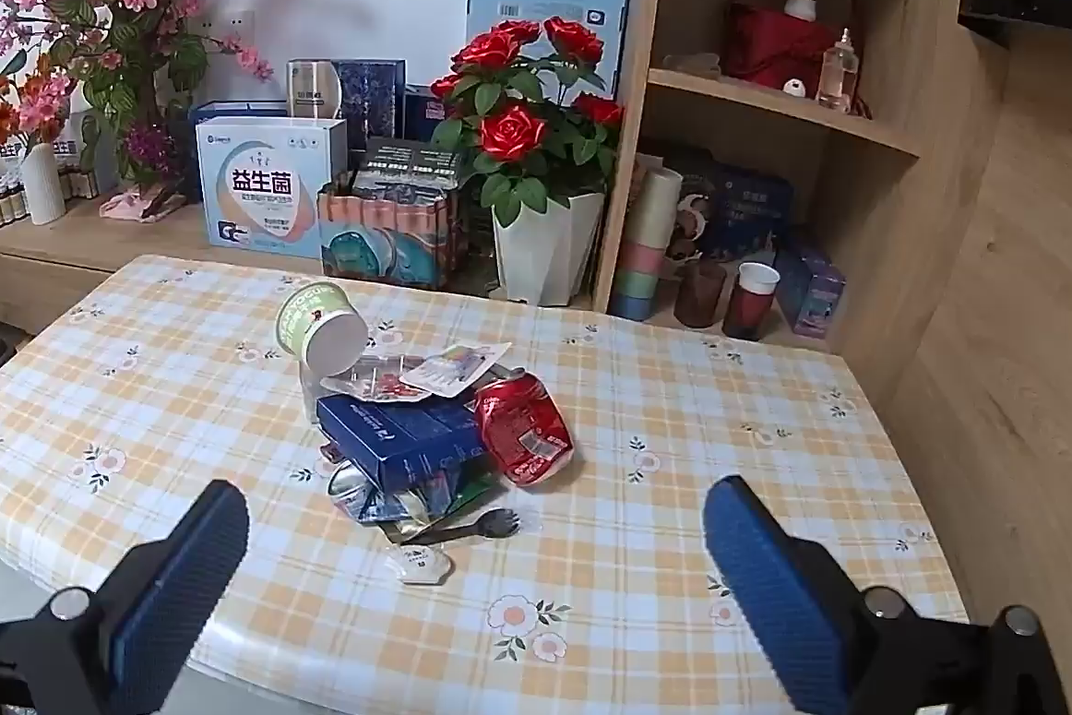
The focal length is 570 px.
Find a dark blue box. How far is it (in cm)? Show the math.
Pixel: (398, 445)
Edge pixels: (334, 443), (483, 446)
Size in the image = √((483 − 334)² + (446 − 443)²) = 149 px
Actual size ≈ 13.1 cm
Depth = focal length × actual size / size in the image = 570 × 13.1 / 149 = 50.1 cm
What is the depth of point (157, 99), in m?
1.091
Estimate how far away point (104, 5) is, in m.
0.868
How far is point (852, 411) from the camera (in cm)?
64.8
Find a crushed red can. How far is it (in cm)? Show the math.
Pixel: (521, 428)
Edge pixels: (498, 382), (546, 478)
Size in the image = √((546 − 498)² + (478 − 382)²) = 107 px
Actual size ≈ 9.7 cm
Depth = focal length × actual size / size in the image = 570 × 9.7 / 107 = 51.7 cm
